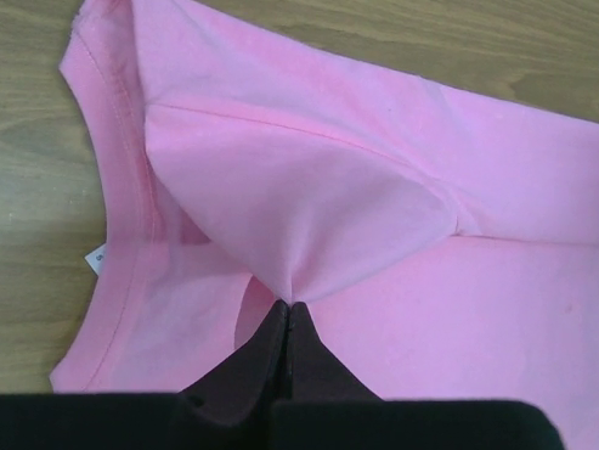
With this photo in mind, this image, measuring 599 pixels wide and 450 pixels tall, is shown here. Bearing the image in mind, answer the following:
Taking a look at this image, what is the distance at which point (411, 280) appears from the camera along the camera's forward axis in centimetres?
32.2

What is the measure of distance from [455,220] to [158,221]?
193mm

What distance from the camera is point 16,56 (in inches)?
8.98

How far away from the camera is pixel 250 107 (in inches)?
10.05

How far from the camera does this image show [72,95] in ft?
0.780

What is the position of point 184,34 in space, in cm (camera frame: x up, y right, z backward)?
(9.6, -5.8, -24.7)

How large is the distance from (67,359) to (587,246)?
15.91 inches

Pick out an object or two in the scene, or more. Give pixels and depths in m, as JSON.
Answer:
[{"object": "pink t-shirt", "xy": [318, 197], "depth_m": 0.242}]

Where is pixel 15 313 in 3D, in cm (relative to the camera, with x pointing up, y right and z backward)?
(-4.2, -13.6, -22.6)

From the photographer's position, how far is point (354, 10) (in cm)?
30.5

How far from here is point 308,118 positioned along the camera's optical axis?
0.886 ft

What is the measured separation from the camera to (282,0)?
285 mm

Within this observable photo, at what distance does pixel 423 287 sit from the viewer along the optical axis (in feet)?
1.070

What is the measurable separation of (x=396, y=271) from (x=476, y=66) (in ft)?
0.535

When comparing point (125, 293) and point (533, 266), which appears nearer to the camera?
point (125, 293)

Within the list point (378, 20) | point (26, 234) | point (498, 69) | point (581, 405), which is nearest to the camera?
point (26, 234)

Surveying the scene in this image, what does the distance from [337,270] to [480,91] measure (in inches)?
8.13

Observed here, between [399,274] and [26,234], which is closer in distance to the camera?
[26,234]
